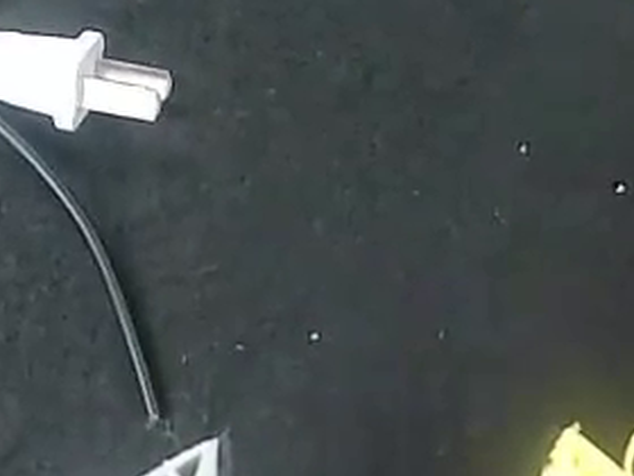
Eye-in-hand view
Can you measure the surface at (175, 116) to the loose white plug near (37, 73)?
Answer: About 3.0 centimeters.
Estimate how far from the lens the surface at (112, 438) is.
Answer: About 19.3 centimeters.
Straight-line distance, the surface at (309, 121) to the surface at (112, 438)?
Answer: About 7.8 centimeters.
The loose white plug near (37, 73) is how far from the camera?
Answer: About 20.4 centimeters.
